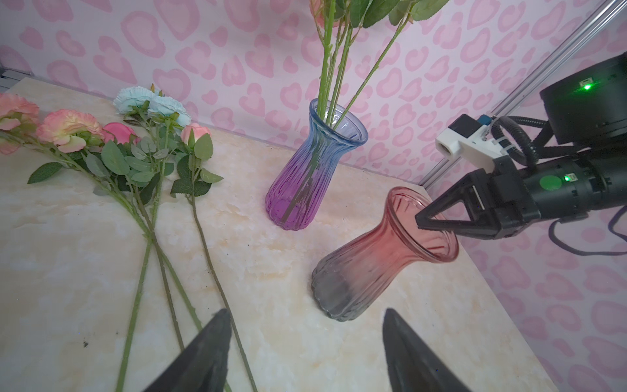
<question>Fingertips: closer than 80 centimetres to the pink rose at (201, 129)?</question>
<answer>Yes</answer>
